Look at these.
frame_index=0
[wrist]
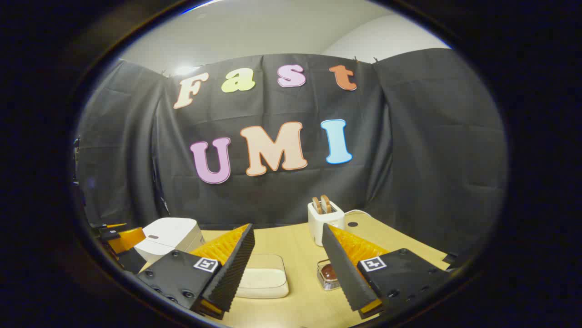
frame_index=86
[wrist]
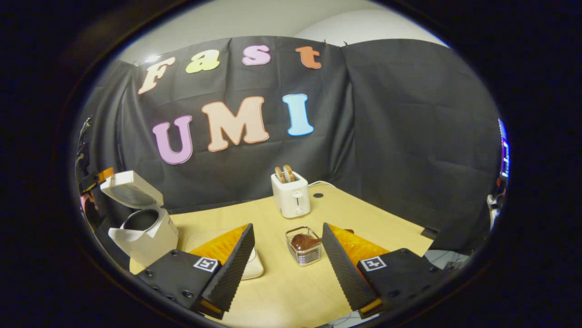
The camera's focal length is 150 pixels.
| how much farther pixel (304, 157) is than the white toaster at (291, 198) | 35.3 centimetres |
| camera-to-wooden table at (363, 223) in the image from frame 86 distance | 47.3 centimetres |
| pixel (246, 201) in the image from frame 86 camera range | 85.7 centimetres |
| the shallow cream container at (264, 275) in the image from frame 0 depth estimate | 34.4 centimetres |
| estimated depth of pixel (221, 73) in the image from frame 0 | 69.5 centimetres |
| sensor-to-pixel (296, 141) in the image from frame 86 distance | 88.1 centimetres |
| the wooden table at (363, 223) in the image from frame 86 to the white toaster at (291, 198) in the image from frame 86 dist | 31.1 centimetres |
